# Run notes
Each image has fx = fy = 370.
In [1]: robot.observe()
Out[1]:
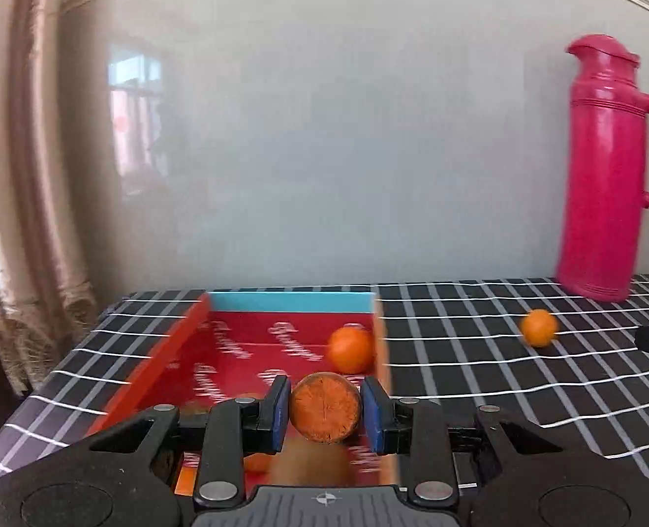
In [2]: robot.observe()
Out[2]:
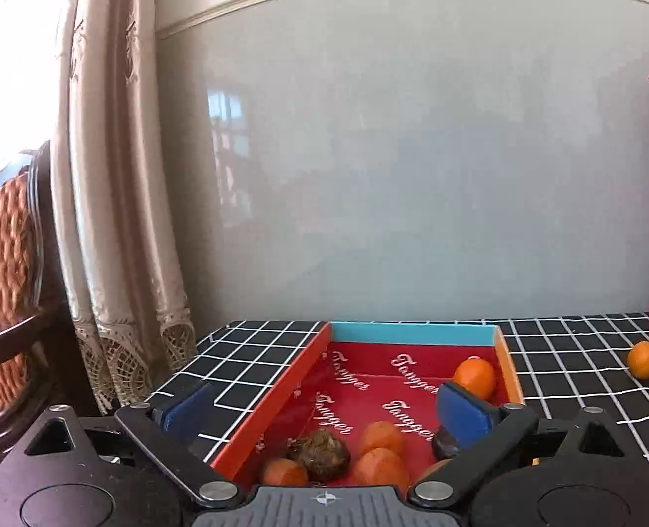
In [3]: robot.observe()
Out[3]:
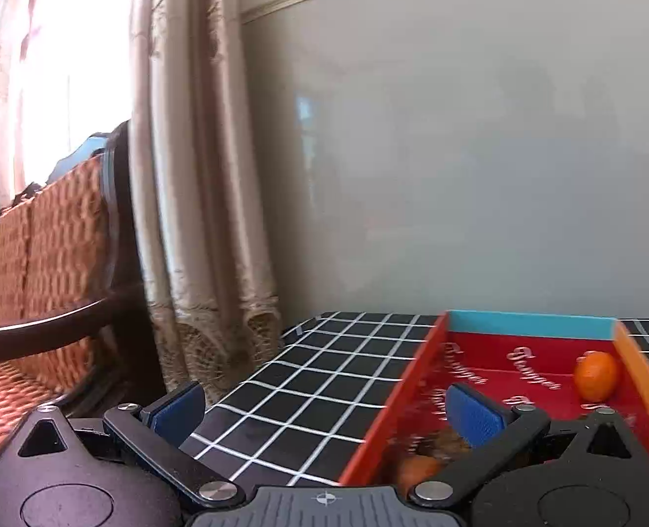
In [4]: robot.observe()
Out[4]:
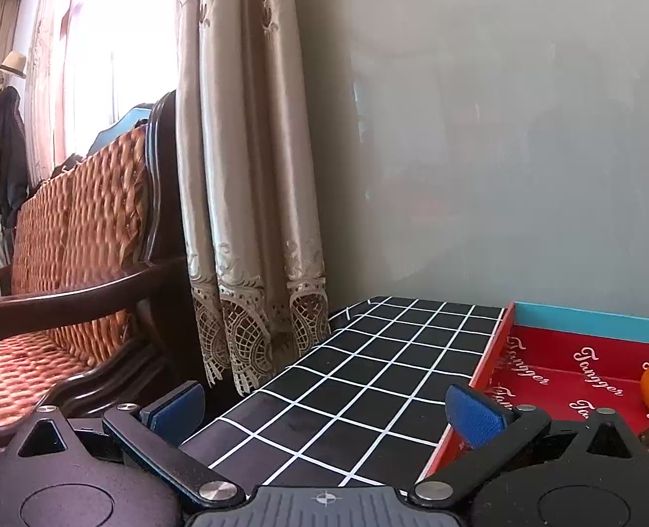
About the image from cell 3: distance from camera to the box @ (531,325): 28.3 cm
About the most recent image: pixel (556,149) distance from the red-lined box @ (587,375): 28.7 cm
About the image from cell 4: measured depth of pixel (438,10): 41.6 cm
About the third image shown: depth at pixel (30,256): 78.3 cm
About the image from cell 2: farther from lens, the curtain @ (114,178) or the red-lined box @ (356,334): The curtain
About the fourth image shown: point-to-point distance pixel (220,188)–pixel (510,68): 42.1 cm
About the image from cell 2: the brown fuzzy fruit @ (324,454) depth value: 21.4 cm
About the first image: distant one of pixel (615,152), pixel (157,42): Pixel (157,42)
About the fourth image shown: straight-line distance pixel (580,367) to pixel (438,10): 48.4 cm
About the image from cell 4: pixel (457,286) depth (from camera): 49.1 cm
